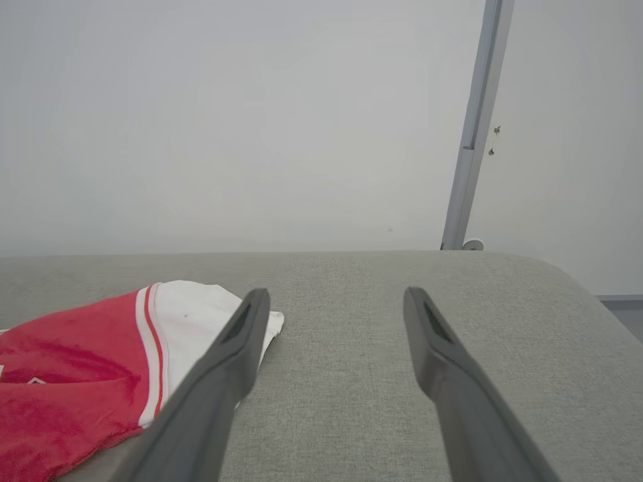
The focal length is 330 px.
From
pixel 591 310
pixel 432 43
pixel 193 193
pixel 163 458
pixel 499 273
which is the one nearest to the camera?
pixel 163 458

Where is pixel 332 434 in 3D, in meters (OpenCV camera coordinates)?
(0.008, 0.135, 0.231)

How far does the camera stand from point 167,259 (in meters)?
0.444

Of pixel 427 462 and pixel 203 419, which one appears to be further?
pixel 427 462

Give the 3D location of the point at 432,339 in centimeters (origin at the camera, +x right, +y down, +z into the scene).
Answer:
(2.7, 2.5, 8.2)

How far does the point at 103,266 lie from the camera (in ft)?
1.421

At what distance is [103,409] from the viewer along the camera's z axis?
226mm

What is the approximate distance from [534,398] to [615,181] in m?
0.612

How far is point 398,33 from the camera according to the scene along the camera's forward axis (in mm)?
459

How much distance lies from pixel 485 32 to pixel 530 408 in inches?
19.43

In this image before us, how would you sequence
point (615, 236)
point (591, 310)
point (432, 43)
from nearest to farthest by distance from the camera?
1. point (591, 310)
2. point (432, 43)
3. point (615, 236)

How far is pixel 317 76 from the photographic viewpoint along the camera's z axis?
0.486 meters

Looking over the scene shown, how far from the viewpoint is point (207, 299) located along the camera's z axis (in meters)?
0.289

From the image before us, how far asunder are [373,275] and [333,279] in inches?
1.93

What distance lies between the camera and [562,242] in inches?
27.64

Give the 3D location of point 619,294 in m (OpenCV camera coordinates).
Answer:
(0.730, 0.131, 0.779)

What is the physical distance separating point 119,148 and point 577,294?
0.676m

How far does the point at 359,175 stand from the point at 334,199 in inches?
2.40

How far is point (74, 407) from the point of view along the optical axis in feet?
0.718

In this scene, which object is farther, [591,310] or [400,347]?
[591,310]

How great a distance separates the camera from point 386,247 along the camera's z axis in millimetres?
640

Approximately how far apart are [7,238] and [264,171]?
0.505 m

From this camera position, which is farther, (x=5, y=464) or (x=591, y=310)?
(x=591, y=310)
